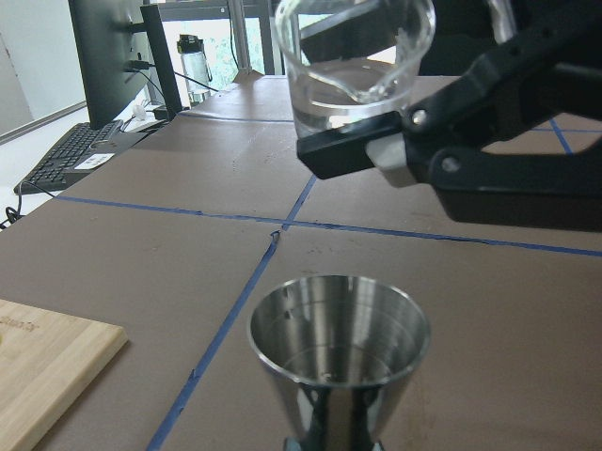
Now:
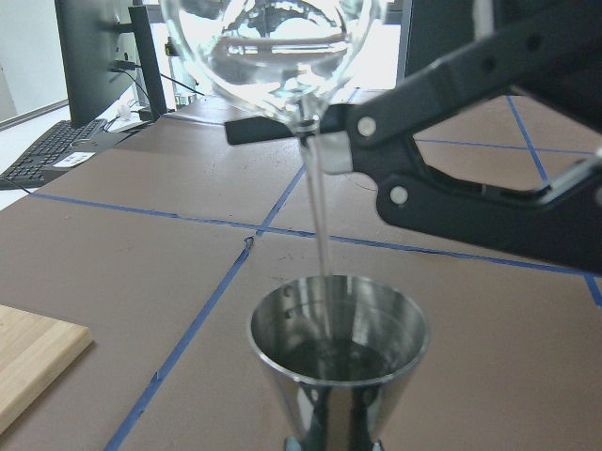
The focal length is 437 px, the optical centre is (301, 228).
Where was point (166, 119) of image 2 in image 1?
[183, 117]
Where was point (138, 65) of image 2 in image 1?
[152, 64]
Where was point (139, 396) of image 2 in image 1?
[178, 393]
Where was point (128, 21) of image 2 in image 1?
[140, 20]
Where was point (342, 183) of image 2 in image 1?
[365, 174]
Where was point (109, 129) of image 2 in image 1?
[126, 129]
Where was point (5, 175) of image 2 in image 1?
[27, 179]
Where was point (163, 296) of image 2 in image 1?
[193, 293]
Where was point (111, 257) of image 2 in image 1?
[139, 257]
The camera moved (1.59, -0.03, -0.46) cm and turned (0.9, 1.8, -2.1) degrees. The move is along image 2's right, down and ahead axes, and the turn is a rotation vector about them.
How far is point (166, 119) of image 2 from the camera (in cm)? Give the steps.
Match in image 1: (183, 117)
Lens distortion: small
Corrected for the turn = (183, 117) rotated by (-0.9, -1.8, 2.1) degrees = (173, 119)
Parallax in x = 173 - 166 = 7 px, too small to triangulate
Estimated depth ≈ 102.0 cm
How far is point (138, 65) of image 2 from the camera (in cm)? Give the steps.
Match in image 1: (152, 64)
Lens distortion: small
Corrected for the turn = (152, 64) rotated by (-0.9, -1.8, 2.1) degrees = (143, 64)
Parallax in x = 143 - 138 = 5 px, too small to triangulate
Estimated depth ≈ 111.3 cm
